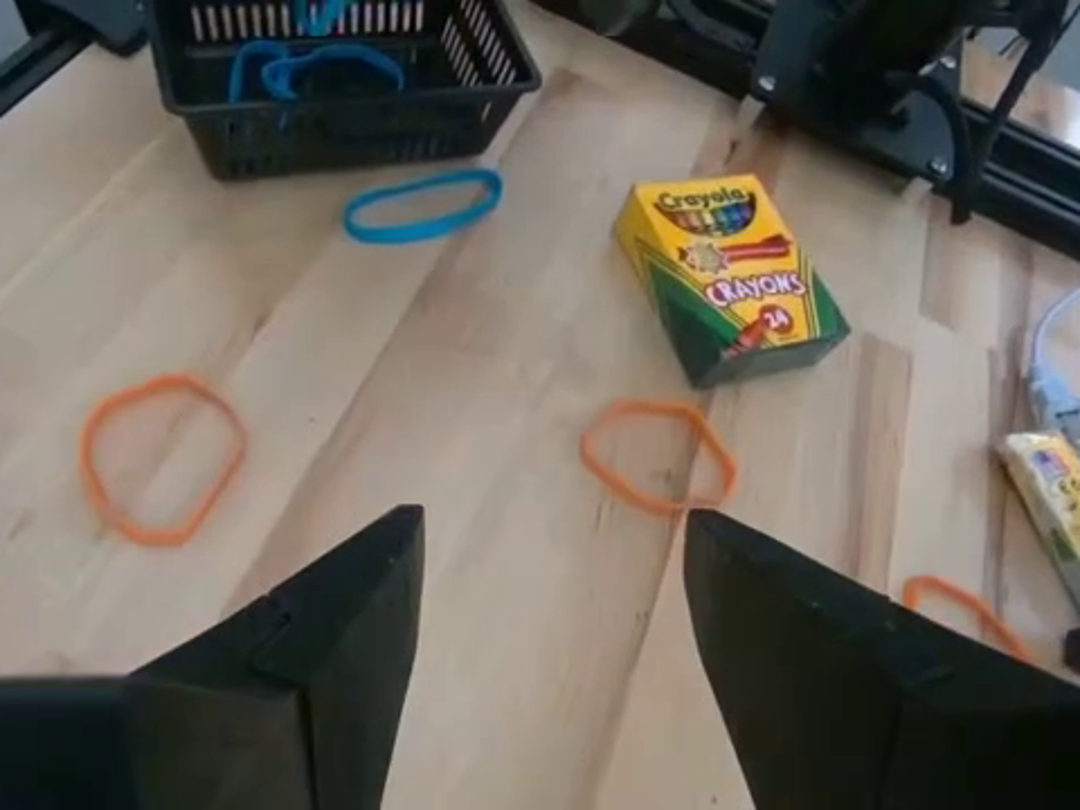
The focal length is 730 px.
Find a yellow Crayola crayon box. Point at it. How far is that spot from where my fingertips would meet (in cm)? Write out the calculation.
Where the fingertips would meet: at (571, 532), depth ~ 10.9 cm
Yellow Crayola crayon box: at (754, 322), depth ~ 31.5 cm
Forward = object depth - fingertip depth = 31.5 - 10.9 = 20.6 cm
Right of the fingertips ~ 9.9 cm
Down from the fingertips ~ -5.5 cm
Total distance = sqrt(forward**2 + right**2 + down**2) = sqrt(20.6**2 + 9.9**2 + (-5.5)**2) = 23.5 cm
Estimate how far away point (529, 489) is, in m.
0.29
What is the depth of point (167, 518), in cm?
25.2
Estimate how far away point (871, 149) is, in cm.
40.2
